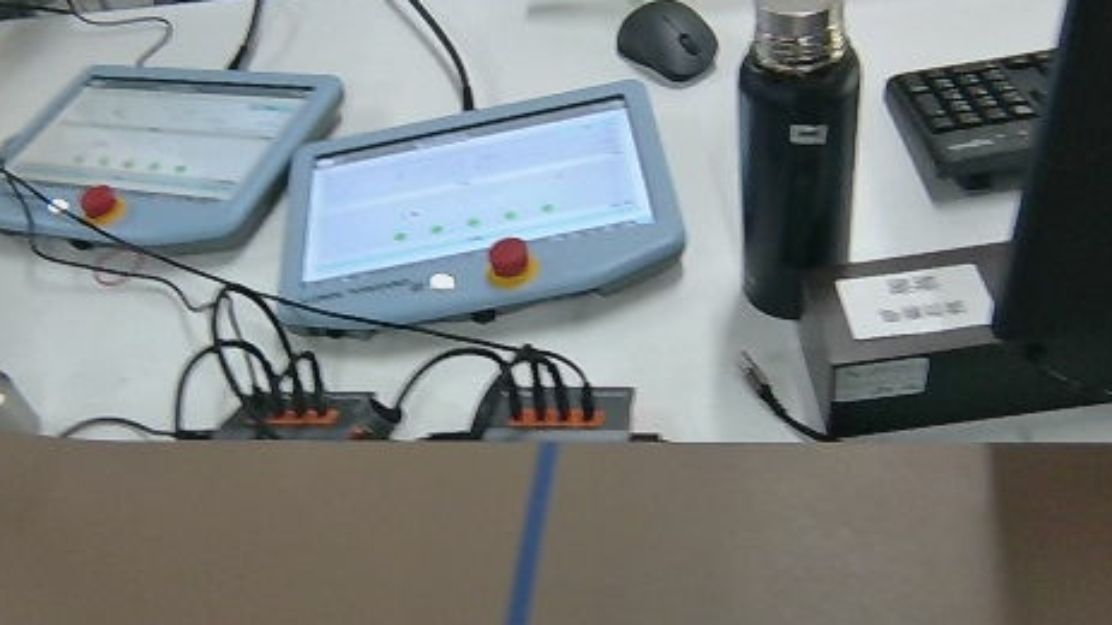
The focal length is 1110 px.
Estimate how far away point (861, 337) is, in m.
0.605
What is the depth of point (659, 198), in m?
0.763
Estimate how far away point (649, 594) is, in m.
0.488
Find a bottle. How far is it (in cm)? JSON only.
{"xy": [800, 73], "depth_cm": 58.8}
